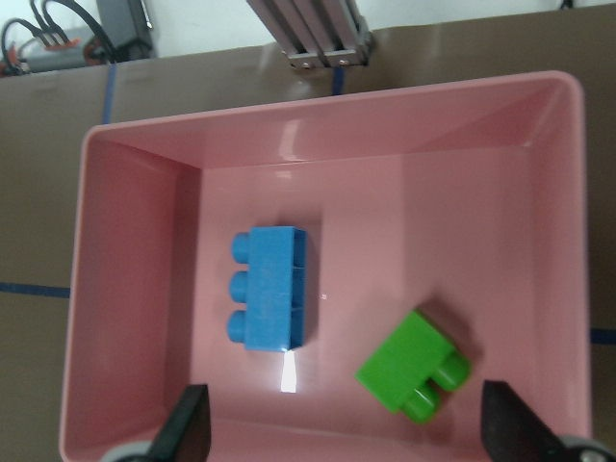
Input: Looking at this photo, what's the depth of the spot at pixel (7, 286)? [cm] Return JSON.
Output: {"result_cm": 48.1}
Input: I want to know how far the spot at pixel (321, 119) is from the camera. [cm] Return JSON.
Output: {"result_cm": 29.5}
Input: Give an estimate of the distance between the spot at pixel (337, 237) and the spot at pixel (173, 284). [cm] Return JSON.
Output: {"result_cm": 15.9}
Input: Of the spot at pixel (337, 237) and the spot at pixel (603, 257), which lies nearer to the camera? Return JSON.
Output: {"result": "spot at pixel (603, 257)"}
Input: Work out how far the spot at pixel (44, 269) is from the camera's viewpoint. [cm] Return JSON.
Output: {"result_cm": 46.7}
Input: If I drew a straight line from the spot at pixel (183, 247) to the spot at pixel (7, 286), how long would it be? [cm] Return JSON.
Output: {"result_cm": 22.7}
